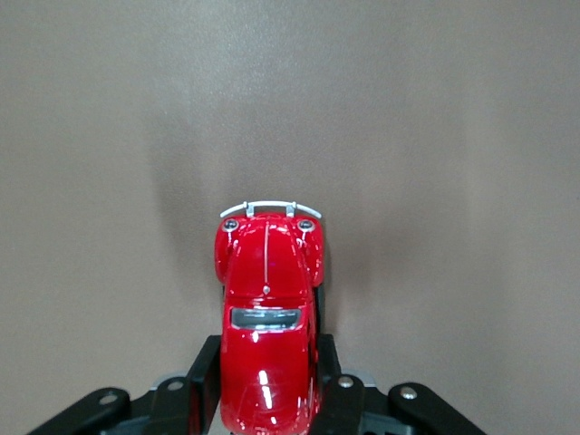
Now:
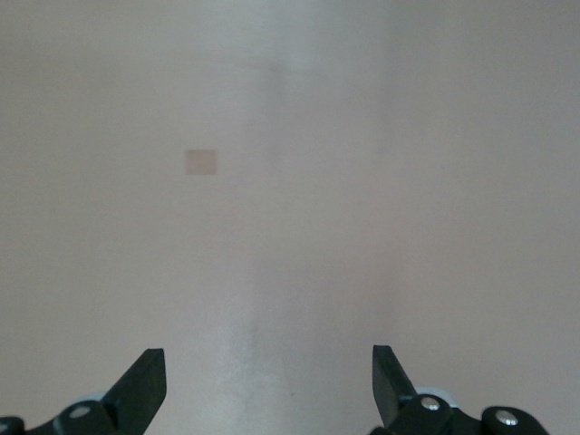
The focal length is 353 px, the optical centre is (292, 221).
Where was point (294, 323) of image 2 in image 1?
out of view
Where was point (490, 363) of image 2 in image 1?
out of view
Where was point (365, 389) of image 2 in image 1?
out of view
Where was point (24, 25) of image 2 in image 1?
out of view
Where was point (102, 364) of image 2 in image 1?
out of view
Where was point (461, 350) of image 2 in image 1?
out of view
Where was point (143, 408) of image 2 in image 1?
on the gripper
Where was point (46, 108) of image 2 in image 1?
out of view
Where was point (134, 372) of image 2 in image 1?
on the gripper
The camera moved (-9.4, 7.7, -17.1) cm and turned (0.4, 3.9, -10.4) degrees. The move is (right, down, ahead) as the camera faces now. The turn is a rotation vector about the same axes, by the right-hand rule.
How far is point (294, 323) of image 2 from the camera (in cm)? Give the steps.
Match in image 1: out of view, so can't triangulate
Estimated depth ≈ 34.9 cm
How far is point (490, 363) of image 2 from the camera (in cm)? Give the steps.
Match in image 1: out of view, so can't triangulate
Estimated depth ≈ 35.7 cm
